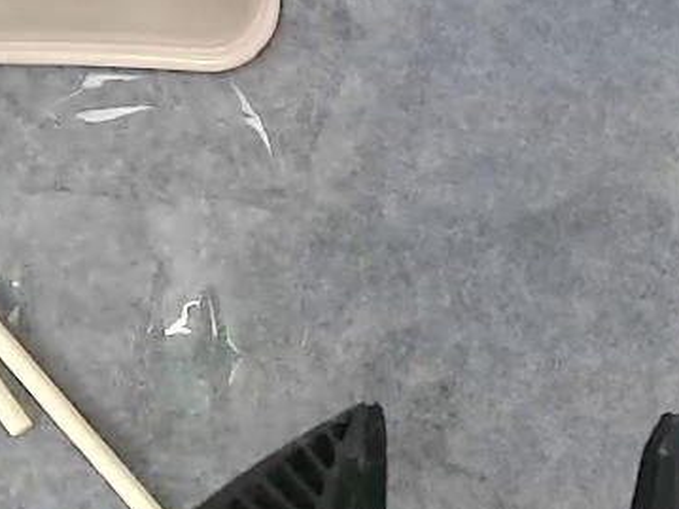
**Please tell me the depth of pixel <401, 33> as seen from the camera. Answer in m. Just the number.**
0.240

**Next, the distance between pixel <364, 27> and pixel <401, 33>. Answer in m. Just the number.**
0.011

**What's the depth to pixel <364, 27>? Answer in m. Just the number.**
0.242

